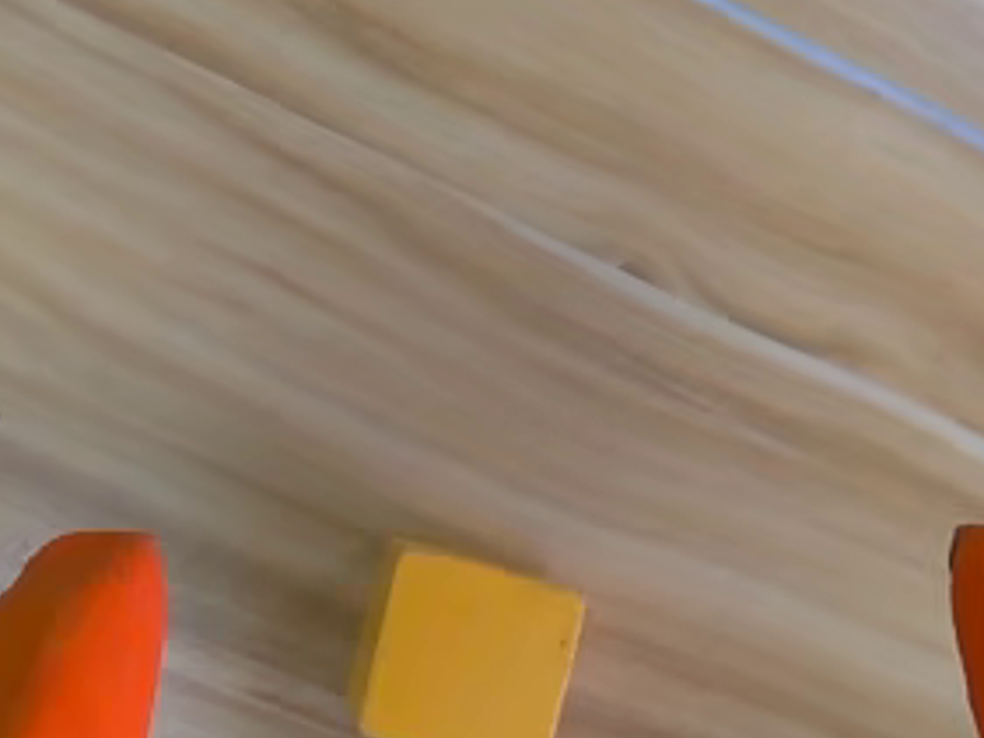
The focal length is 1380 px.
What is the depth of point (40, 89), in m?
0.294
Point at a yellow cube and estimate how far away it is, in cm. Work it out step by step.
Pixel: (463, 655)
Edges: (360, 633), (565, 682)
Size in pixels = √((565 - 360)² + (682 - 633)²) = 211 px
Real size ≈ 4.2 cm
Depth = focal length × real size / size in pixels = 1380 × 4.2 / 211 = 27.5 cm
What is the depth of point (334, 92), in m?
0.304
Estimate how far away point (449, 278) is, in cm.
31.0
